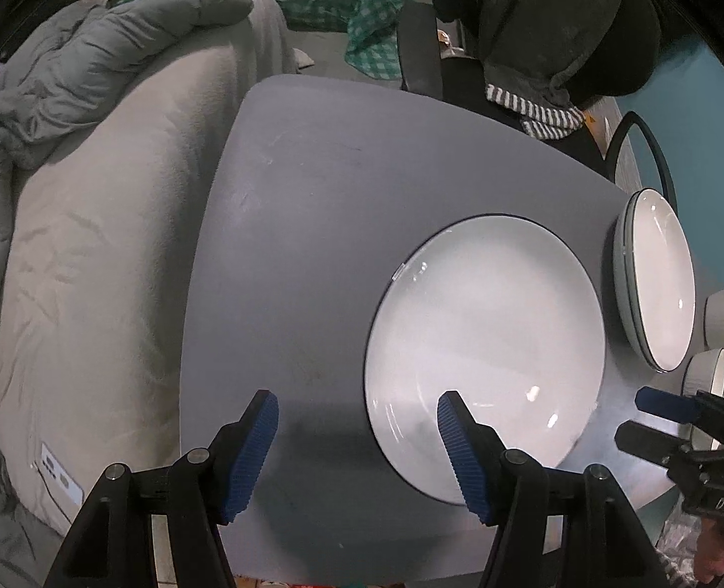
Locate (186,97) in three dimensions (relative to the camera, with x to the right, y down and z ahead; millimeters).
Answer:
(-343, -402, 438)

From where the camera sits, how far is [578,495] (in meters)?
0.054

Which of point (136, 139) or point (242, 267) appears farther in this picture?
point (136, 139)

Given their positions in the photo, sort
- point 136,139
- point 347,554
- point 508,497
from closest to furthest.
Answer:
point 508,497 < point 347,554 < point 136,139

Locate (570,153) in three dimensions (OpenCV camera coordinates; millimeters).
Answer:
(407, -287, 448)

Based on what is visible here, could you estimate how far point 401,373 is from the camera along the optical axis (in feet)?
0.523

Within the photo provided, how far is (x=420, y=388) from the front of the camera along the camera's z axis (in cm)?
16.0

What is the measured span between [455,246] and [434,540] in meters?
0.197

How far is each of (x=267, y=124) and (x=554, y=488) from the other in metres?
0.238

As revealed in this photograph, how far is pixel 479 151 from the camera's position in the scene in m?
0.188

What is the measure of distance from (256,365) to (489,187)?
186 mm

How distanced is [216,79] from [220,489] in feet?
2.348

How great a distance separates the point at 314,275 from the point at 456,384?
0.103 m

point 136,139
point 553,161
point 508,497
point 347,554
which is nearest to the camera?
point 508,497

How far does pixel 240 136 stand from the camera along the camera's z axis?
17.6 centimetres

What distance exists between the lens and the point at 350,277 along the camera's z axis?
0.564 feet

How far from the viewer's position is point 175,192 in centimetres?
47.5

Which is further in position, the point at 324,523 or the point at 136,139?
the point at 136,139

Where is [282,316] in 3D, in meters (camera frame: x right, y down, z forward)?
(-0.045, 0.012, 0.166)

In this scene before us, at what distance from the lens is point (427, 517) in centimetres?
15.9

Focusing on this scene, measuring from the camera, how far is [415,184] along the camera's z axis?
0.595ft

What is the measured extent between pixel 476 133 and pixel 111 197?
564mm

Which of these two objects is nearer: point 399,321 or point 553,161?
point 399,321
